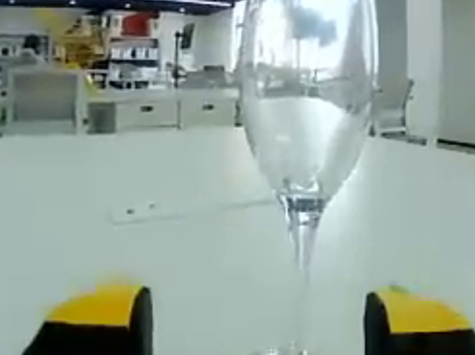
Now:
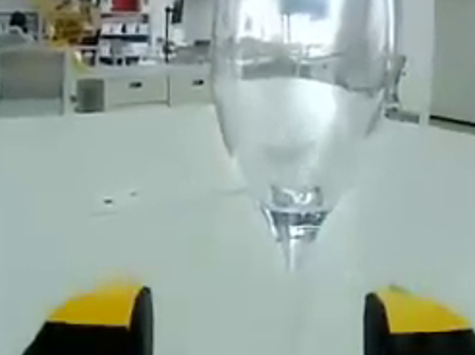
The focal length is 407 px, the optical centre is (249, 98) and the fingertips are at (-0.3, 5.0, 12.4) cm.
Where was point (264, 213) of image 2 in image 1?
[279, 199]
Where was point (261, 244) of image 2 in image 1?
[270, 248]
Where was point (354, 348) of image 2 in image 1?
[356, 340]
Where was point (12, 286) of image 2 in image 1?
[18, 292]
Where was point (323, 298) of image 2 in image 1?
[327, 294]
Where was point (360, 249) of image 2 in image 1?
[365, 257]
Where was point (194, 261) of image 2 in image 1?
[206, 264]
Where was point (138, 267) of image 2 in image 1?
[140, 270]
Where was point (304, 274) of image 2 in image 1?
[310, 271]
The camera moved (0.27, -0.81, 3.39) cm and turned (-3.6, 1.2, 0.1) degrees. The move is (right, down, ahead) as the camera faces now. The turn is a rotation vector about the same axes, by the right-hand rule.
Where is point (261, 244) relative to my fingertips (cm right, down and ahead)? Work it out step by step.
Match in image 1: (270, 248)
Lens distortion: too large to triangulate
Depth: about 33.9 cm
Right of the camera: about 1.1 cm
Down from the camera: about 12.7 cm
Offset = (right, down, depth) - fingertips = (1.1, 12.7, 33.9) - (-0.3, 5.0, 12.4) = (1.4, 7.7, 21.5) cm
Between the fingers? no
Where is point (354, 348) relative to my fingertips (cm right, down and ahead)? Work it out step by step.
Match in image 1: (356, 340)
Lens distortion: too large to triangulate
Depth: about 20.1 cm
Right of the camera: about 6.2 cm
Down from the camera: about 14.7 cm
Offset = (right, down, depth) - fingertips = (6.2, 14.7, 20.1) - (-0.3, 5.0, 12.4) = (6.5, 9.7, 7.7) cm
Between the fingers? no
